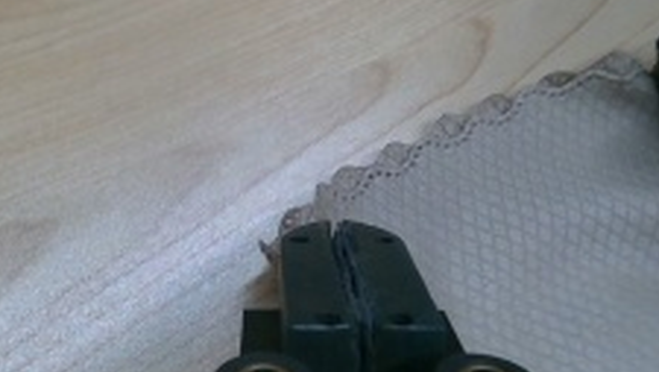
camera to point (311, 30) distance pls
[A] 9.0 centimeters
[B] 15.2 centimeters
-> [B]
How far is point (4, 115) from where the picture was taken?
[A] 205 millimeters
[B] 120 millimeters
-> [B]
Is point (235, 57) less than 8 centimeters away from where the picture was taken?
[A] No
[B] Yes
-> [A]
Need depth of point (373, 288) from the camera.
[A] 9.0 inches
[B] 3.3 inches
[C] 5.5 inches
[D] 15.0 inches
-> [B]
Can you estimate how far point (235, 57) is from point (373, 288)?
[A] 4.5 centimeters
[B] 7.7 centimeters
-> [B]
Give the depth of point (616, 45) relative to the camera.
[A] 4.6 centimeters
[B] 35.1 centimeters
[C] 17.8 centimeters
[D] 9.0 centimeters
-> [C]
